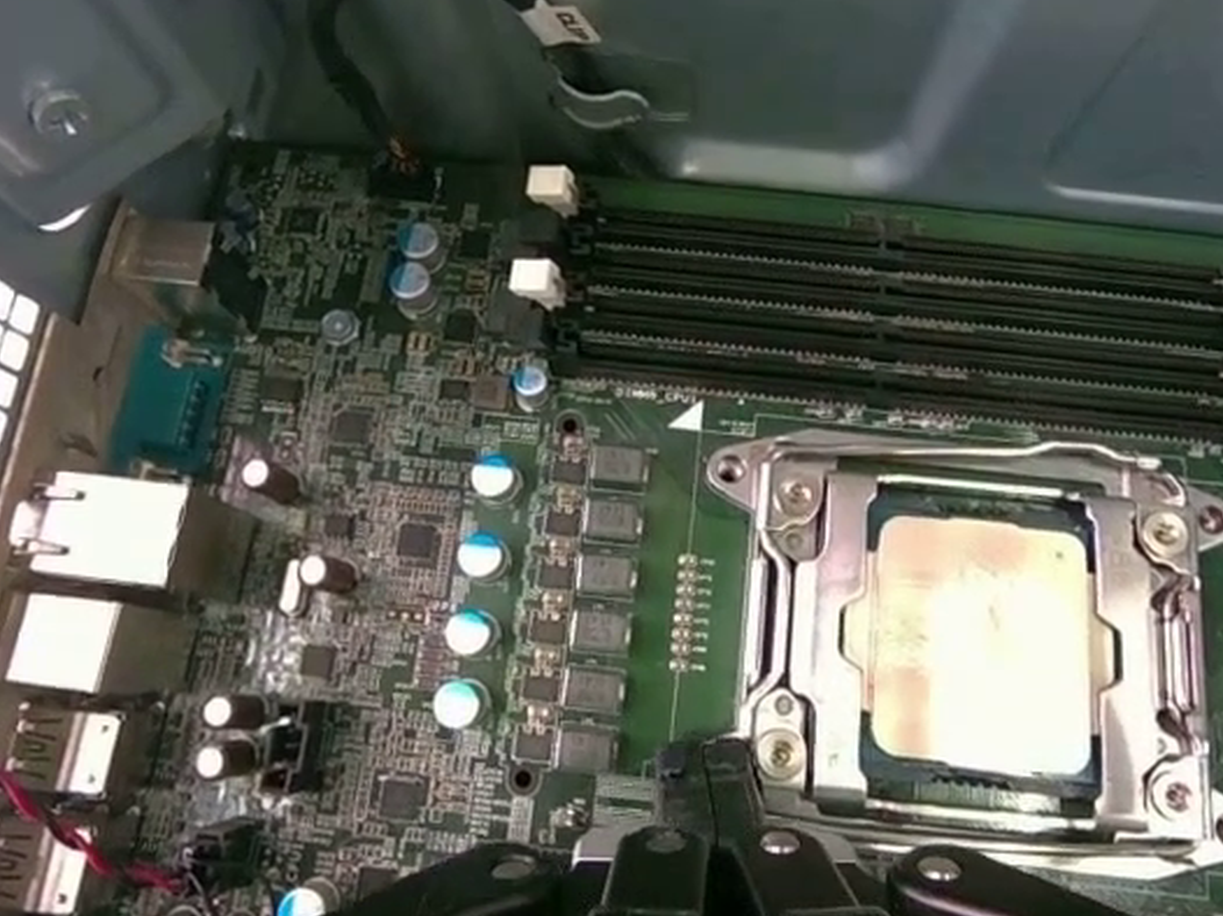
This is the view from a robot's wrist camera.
Determine whether the cpu @ (x=982, y=631) is wider than 10 cm.
nope

Distance of the motherboard @ (x=396, y=552) from the lens, in cm? Leave out the unit.
17.6

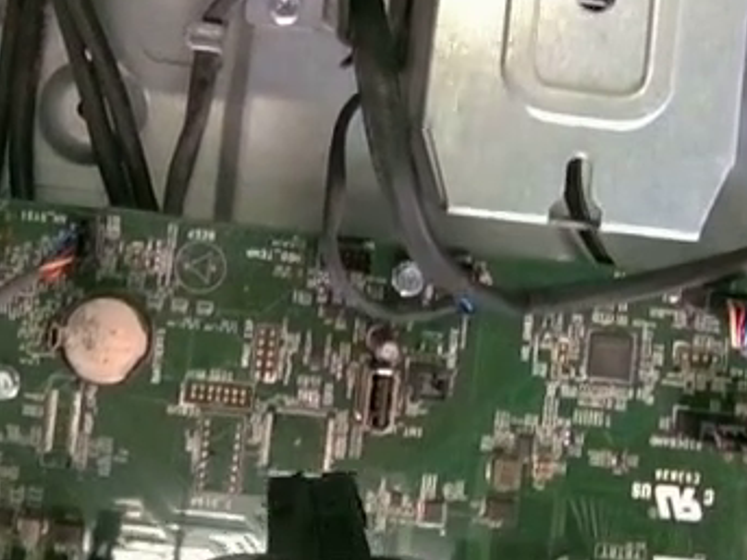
Determine whether the round coin battery @ (x=103, y=338) is wider than 1 cm.
yep

Distance of the round coin battery @ (x=103, y=338) from the lens, in cm? Leave out the unit.
20.2

